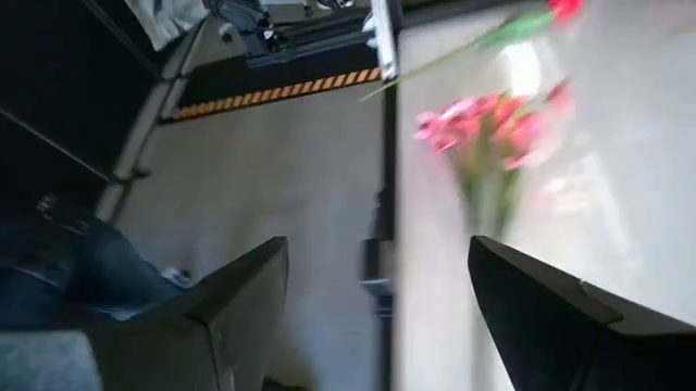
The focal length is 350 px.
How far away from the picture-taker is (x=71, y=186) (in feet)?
5.963

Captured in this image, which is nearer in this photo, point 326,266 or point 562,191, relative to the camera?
point 562,191

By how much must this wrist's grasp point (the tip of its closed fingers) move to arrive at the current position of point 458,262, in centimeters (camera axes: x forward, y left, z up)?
(23.8, -10.0, -5.0)

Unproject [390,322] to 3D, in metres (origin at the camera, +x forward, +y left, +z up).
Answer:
(0.341, -0.043, -0.125)

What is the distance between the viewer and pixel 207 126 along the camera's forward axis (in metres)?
2.083

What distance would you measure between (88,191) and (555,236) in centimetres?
224.2

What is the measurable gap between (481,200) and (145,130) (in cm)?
240.7

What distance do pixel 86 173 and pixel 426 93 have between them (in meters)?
2.092

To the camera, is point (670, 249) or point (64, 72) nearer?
point (670, 249)

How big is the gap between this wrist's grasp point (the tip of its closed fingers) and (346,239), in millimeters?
1297

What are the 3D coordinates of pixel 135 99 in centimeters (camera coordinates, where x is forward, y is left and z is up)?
(227.9, 137.3, 60.7)

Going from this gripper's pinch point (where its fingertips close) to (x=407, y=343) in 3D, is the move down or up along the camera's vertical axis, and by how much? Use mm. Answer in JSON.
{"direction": "down", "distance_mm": 122}

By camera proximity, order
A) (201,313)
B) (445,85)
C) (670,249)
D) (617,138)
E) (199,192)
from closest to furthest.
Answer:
(201,313) → (670,249) → (617,138) → (445,85) → (199,192)

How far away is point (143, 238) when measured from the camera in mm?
1773

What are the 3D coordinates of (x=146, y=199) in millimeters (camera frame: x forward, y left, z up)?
(1927, 1099, -36)

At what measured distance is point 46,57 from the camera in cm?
177.1

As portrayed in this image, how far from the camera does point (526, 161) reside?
0.380 metres

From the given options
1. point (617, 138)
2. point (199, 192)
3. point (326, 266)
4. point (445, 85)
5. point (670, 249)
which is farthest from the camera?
point (199, 192)

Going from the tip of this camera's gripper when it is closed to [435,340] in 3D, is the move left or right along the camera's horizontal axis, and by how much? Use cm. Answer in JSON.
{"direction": "right", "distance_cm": 7.1}

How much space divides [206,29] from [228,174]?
61.72 inches

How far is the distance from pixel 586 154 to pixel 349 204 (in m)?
1.136

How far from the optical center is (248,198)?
1.672 meters

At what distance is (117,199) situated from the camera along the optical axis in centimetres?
201.0

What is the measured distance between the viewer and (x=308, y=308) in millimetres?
1301

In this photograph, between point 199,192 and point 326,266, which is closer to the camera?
point 326,266

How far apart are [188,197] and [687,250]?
6.170 feet

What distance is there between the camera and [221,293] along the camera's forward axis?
0.224 feet
